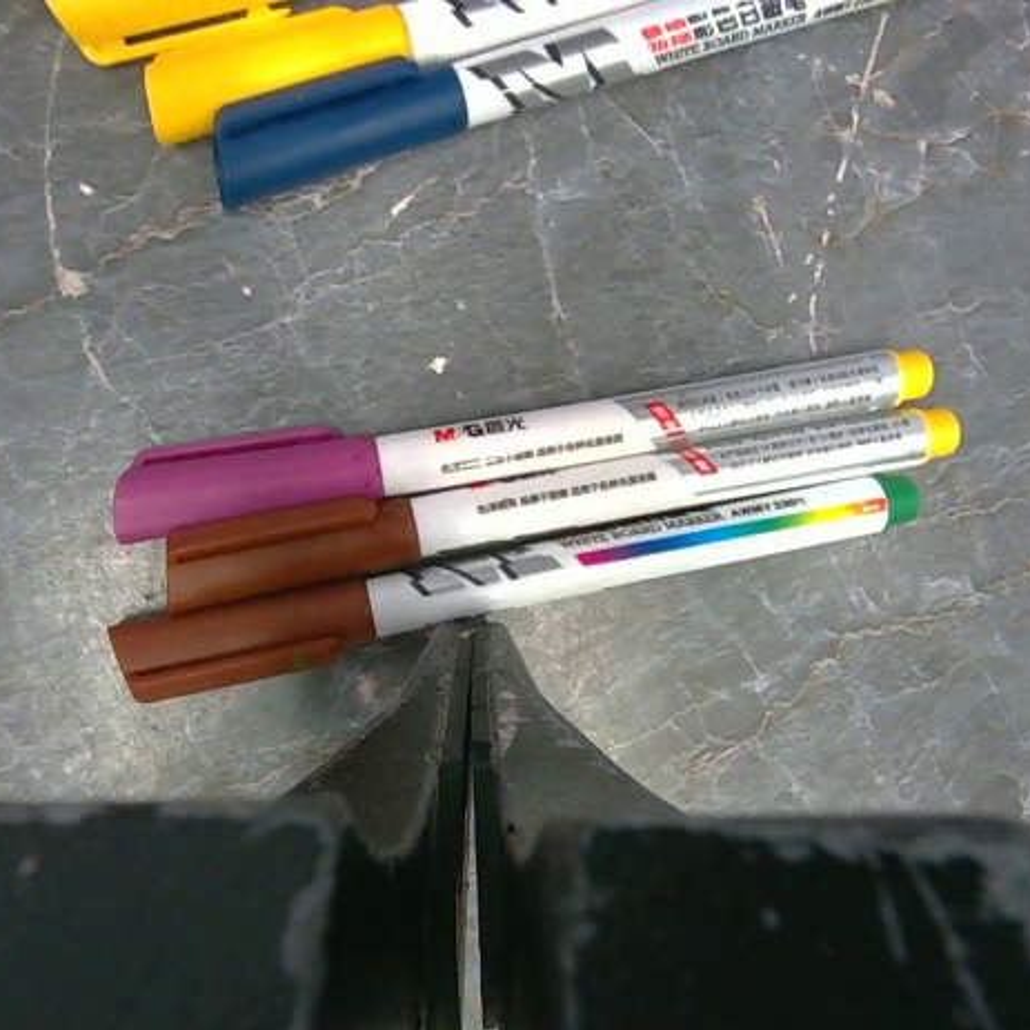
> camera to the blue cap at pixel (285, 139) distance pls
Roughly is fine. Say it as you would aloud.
Thirteen centimetres.
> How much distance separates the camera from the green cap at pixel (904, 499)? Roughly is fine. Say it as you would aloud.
Sixteen centimetres.
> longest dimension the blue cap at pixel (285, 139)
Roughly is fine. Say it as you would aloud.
Four centimetres.
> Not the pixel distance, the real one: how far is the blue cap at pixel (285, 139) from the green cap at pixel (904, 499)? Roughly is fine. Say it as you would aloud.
Twelve centimetres.
